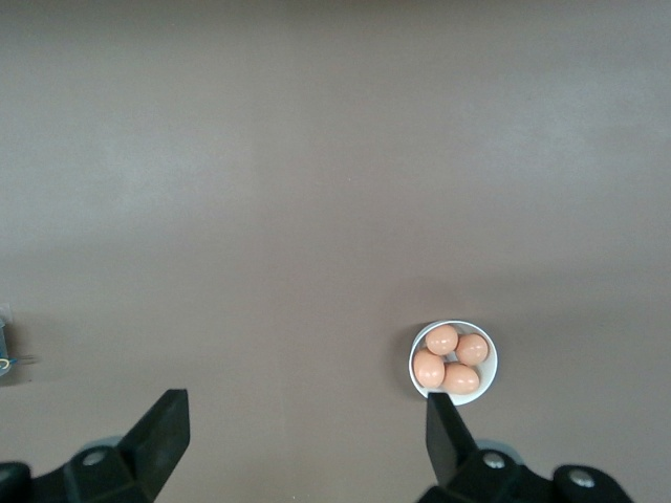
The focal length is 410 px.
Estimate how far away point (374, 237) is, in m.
0.563
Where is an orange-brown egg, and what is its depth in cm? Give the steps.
Pixel: (441, 340)
Edges: (428, 347), (456, 333)
Size in the image = sqrt((456 - 428)^2 + (347 - 333)^2) = 31 px
True size: about 4.2 cm
Distance from the camera = focal length * true size / size in the image = 410 * 4.2 / 31 = 55.5 cm
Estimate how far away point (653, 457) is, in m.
0.593
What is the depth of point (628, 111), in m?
0.541
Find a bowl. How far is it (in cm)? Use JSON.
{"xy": [485, 369], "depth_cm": 53.9}
